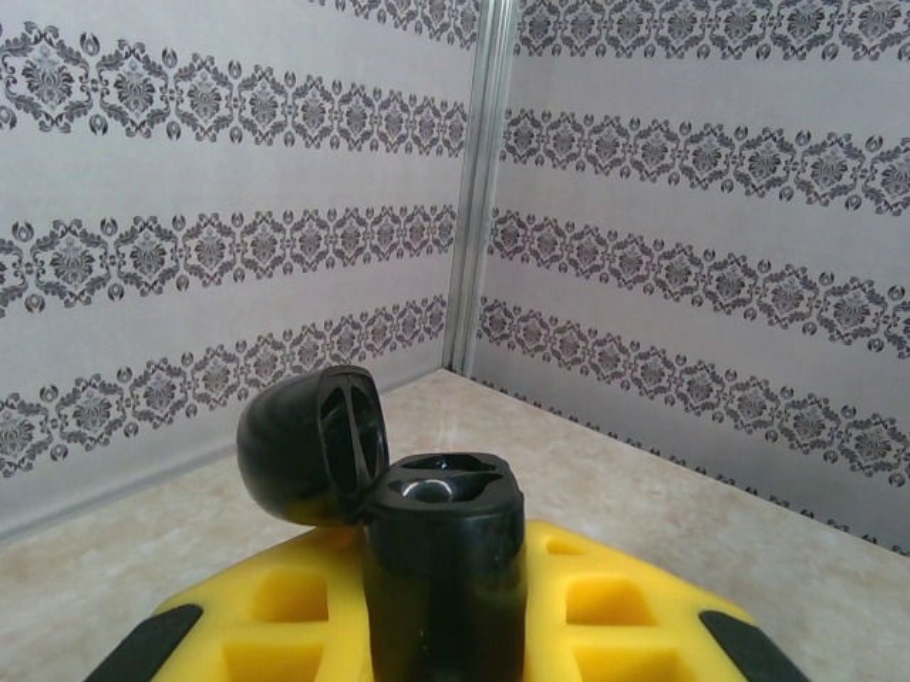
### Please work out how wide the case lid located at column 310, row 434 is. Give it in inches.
0.8 inches

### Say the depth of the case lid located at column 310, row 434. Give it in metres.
0.065 metres

